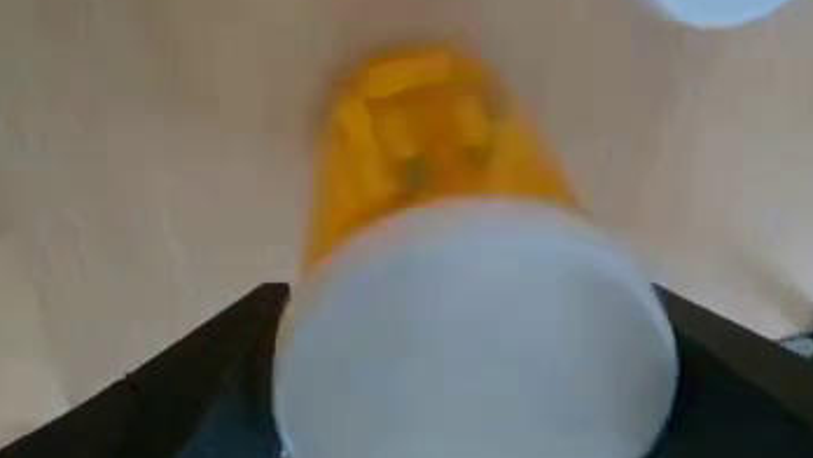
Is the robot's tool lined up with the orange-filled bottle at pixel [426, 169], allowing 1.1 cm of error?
no
